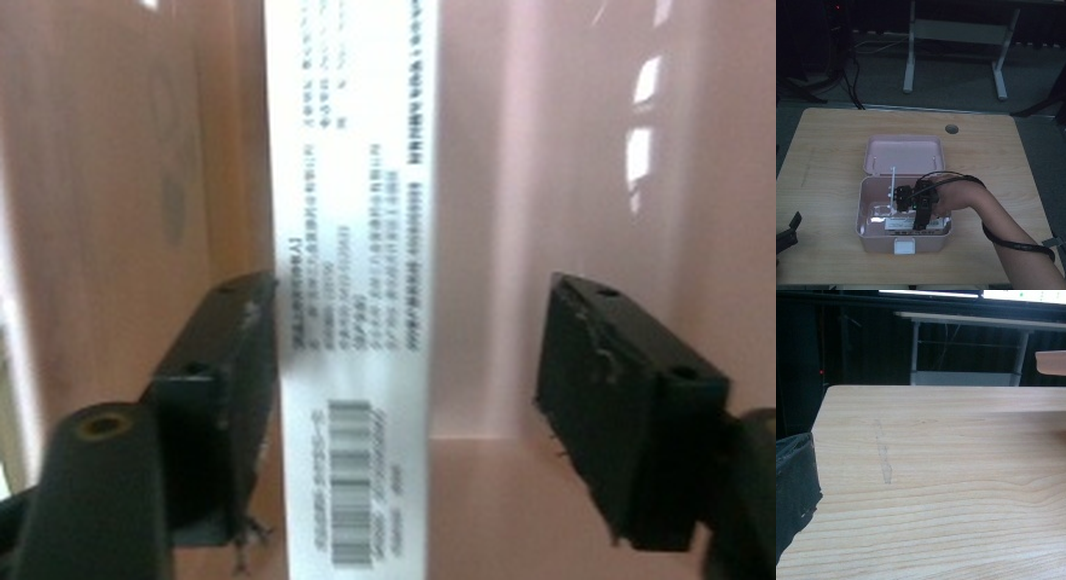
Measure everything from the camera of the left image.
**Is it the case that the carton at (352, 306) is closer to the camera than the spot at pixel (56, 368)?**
No

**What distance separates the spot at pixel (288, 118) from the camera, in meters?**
0.101 meters

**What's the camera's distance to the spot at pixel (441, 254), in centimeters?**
20.1 centimeters

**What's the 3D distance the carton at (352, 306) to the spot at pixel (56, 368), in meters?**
0.049 meters

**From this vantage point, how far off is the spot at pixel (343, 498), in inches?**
4.7 inches

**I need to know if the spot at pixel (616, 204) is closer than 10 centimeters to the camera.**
No

